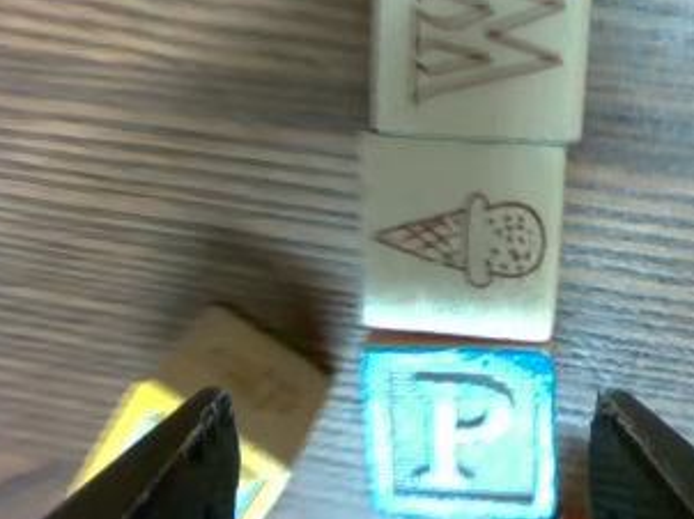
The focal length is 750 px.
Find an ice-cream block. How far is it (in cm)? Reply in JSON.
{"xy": [465, 198], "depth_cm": 10.8}
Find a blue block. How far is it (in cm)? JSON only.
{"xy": [458, 400], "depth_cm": 11.4}
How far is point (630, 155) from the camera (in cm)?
13.3
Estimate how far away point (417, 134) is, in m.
0.107
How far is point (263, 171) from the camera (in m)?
0.144
